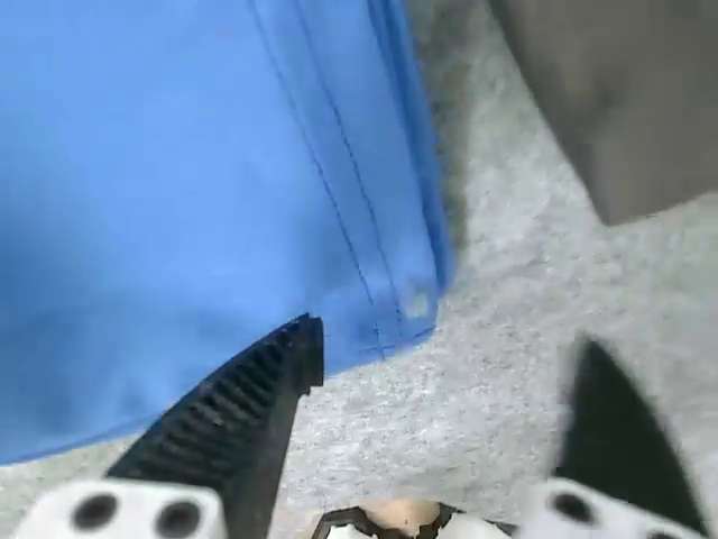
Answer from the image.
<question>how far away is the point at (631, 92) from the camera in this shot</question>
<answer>9.9 cm</answer>
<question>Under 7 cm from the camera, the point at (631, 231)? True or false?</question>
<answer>False</answer>
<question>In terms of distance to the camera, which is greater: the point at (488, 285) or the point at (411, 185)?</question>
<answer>The point at (488, 285)</answer>
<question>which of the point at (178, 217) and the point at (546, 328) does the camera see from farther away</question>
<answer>The point at (546, 328)</answer>
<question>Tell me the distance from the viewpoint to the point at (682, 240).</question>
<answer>13.9 cm</answer>
